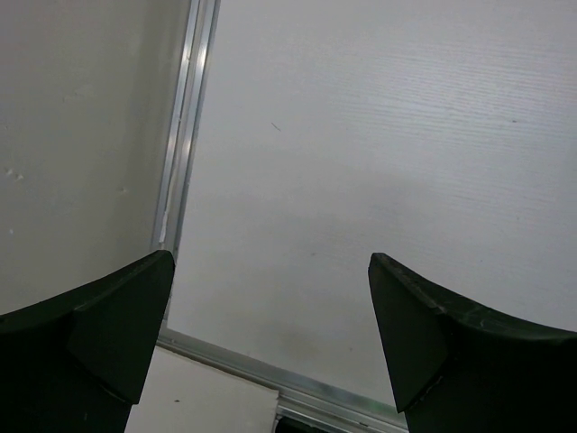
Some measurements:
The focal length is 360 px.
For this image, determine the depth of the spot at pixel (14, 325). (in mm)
Around 71 mm.
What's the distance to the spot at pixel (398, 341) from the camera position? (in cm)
Close to 11.1 cm.
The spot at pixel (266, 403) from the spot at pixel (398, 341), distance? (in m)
Around 0.326 m.
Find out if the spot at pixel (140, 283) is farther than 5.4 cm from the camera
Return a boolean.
True
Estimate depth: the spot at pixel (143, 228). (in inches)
Roughly 17.4 in.
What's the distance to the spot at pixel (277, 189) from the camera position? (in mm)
The depth is 375 mm.
